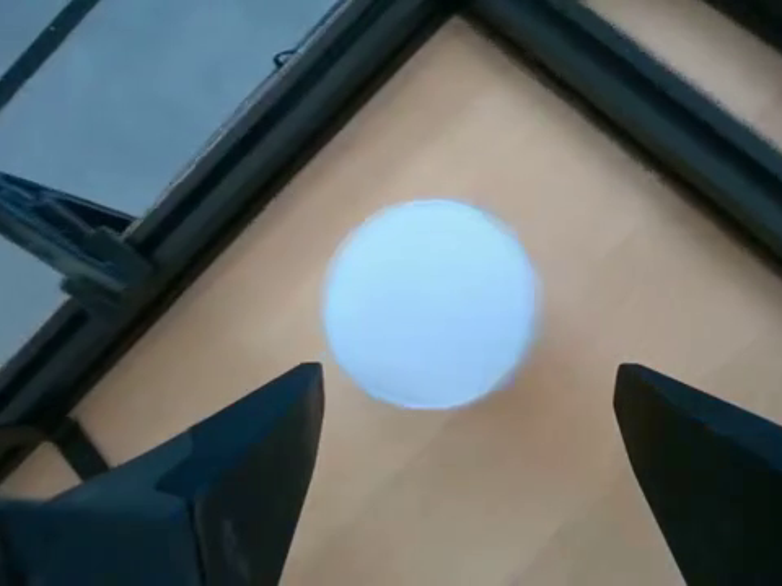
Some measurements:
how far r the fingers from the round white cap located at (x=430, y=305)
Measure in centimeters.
About 1.8 cm.

